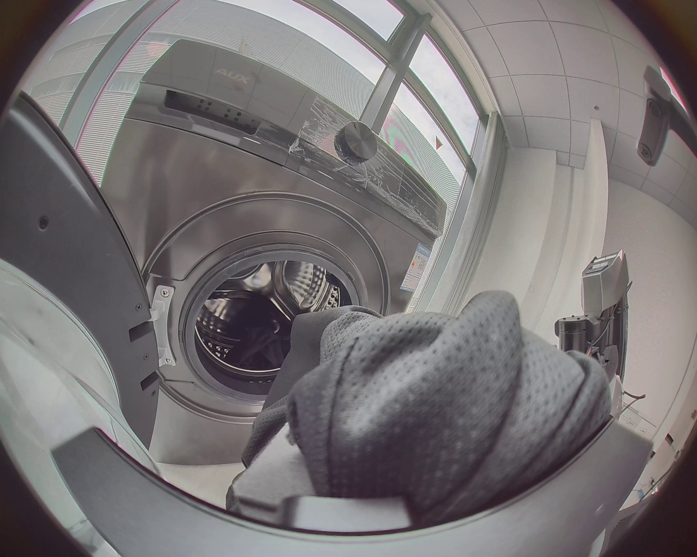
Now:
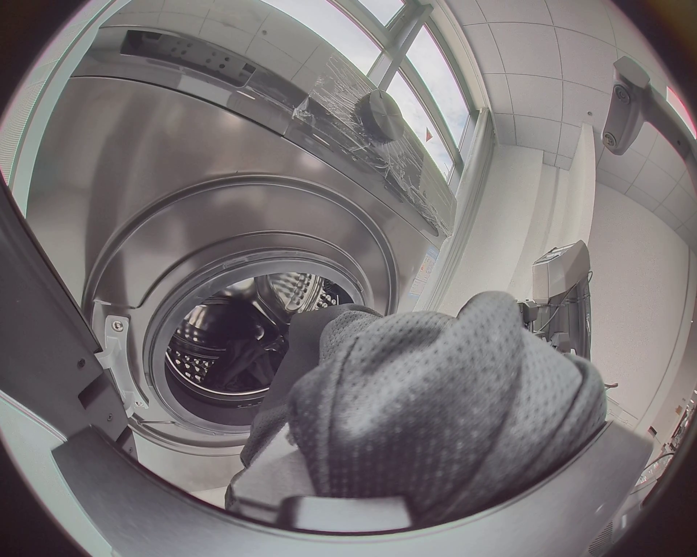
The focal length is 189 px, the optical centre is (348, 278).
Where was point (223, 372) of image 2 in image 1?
[240, 353]
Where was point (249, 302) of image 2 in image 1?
[266, 298]
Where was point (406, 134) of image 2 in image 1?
[383, 151]
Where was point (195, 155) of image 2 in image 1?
[227, 181]
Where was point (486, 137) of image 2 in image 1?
[497, 141]
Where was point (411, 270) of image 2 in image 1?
[402, 266]
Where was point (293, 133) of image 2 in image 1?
[291, 163]
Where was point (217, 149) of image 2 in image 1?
[241, 177]
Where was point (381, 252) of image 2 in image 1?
[369, 248]
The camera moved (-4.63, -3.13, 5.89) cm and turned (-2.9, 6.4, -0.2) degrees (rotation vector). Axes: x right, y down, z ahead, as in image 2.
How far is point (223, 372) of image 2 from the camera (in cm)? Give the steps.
Match in image 1: (240, 353)
Lens distortion: too large to triangulate
Estimated depth ~ 31.7 cm
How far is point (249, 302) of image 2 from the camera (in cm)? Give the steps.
Match in image 1: (266, 298)
Lens distortion: too large to triangulate
Estimated depth ~ 45.9 cm
